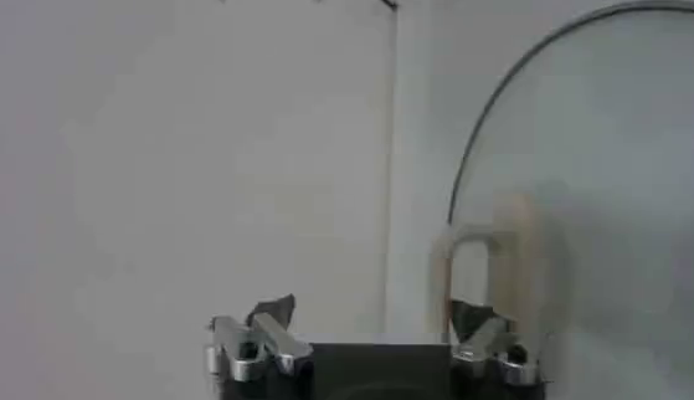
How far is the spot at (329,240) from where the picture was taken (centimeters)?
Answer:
59.5 cm
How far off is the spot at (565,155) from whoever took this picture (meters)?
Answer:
0.219 m
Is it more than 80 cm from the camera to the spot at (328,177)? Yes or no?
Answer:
no
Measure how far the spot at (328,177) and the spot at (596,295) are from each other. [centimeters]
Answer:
42.4 cm
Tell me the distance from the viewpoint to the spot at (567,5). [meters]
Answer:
0.215 m
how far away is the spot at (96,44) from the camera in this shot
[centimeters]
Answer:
52.7 cm
